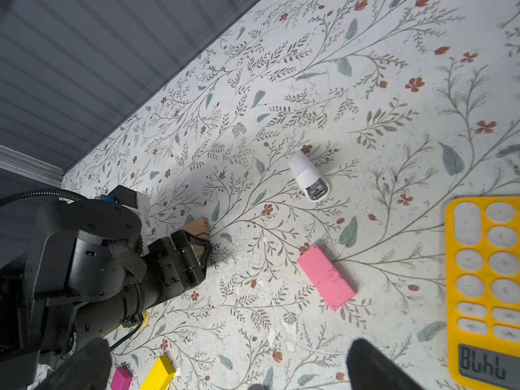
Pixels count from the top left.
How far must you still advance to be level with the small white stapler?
0.189 m.
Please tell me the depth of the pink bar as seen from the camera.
0.255 m.
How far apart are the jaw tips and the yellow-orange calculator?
0.225 m.
